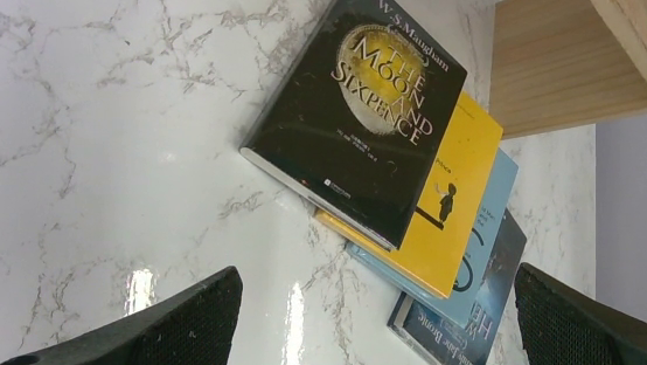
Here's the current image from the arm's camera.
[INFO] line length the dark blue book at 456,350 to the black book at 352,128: 25.8cm
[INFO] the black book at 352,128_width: 14.9cm
